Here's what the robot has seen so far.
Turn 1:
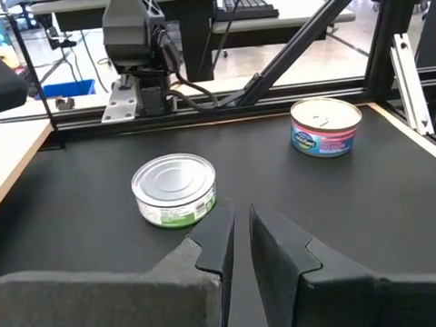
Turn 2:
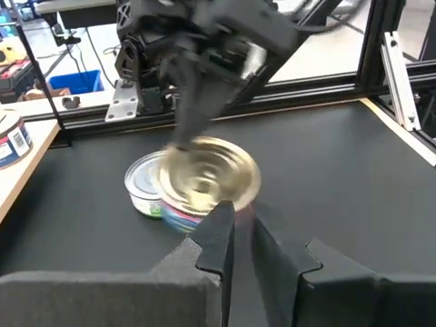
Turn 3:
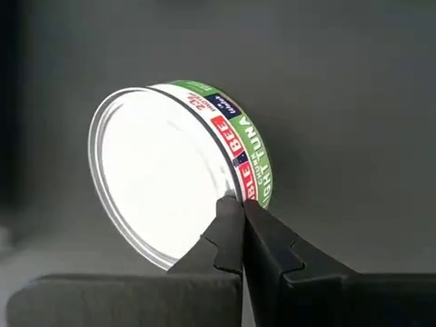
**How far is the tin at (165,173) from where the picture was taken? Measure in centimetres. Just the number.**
11.8

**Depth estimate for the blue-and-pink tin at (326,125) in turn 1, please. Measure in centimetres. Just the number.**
35.6

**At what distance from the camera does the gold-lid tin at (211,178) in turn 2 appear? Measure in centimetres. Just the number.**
26.3

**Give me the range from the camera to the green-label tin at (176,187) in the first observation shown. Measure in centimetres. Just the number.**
29.1

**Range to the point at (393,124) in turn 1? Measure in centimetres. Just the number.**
43.2

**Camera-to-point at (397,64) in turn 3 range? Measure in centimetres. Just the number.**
16.0

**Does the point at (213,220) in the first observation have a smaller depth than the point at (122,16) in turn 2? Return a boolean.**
True

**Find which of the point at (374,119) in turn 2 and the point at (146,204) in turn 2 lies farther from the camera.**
point at (374,119) in turn 2

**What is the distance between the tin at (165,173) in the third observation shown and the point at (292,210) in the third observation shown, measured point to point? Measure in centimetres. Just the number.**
9.5

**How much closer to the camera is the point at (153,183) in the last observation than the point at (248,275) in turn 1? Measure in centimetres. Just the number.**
12.0

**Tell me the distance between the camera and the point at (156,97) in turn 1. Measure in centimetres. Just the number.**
44.0

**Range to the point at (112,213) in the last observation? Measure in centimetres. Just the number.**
13.8

